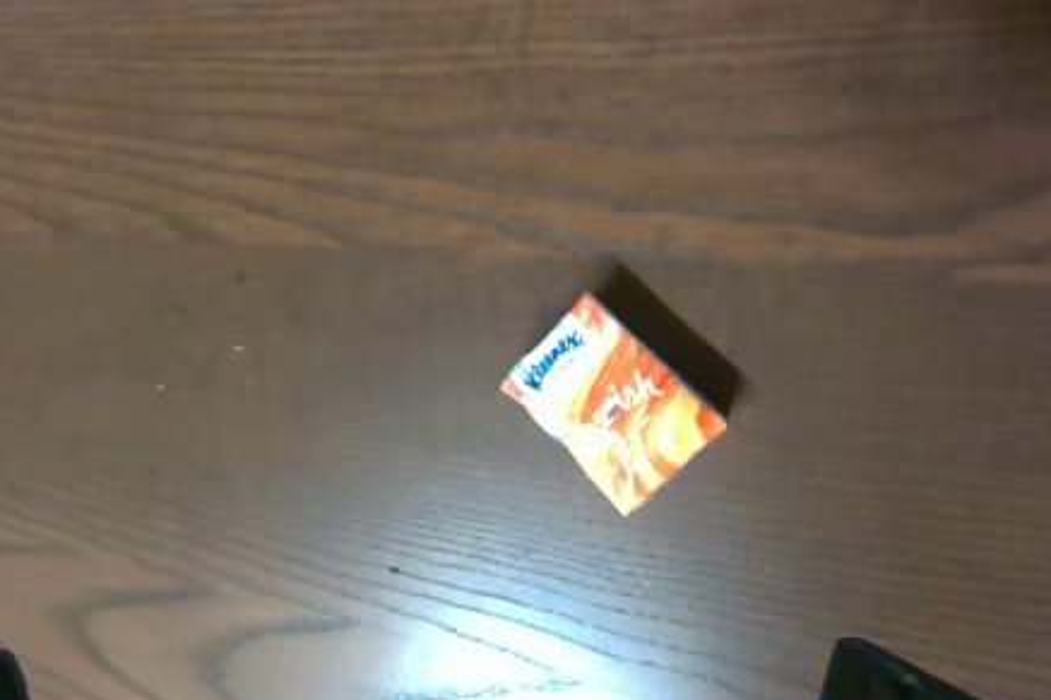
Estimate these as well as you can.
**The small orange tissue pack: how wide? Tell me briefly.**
About 47 mm across.

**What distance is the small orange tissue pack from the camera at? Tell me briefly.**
Estimated at 295 mm.

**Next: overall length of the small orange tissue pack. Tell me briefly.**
70 mm, roughly.

